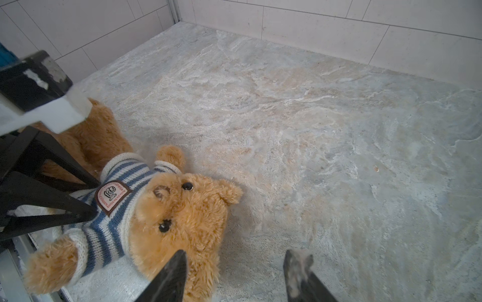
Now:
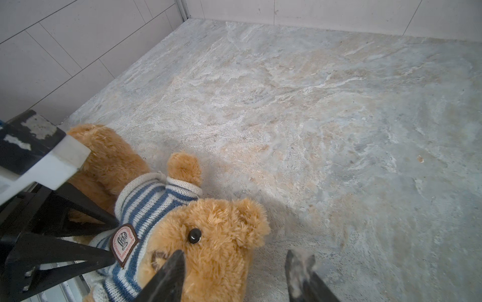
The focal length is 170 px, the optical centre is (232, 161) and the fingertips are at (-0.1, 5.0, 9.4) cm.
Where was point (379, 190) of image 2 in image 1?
[343, 193]
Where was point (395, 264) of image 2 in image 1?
[352, 256]
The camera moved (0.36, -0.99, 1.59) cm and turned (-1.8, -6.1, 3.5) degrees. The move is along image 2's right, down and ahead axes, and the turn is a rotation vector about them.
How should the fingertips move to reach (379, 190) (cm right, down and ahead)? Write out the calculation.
Same point in image 1: (343, 193)
Lens distortion: small
Corrected for the turn = (343, 193) rotated by (1.8, 6.1, -3.5) degrees = (372, 182)
Shift in y = 182 - 190 = -8 px, too small to triangulate
Depth by eye ≈ 23.4 cm
Right of the camera ≈ 20.4 cm
Down from the camera ≈ 3.7 cm
From the fingertips = (right, down, depth) - fingertips = (20.4, 3.7, 23.4) - (-0.1, 5.0, 9.4) = (20.5, -1.3, 14.0) cm
Between the fingers? no
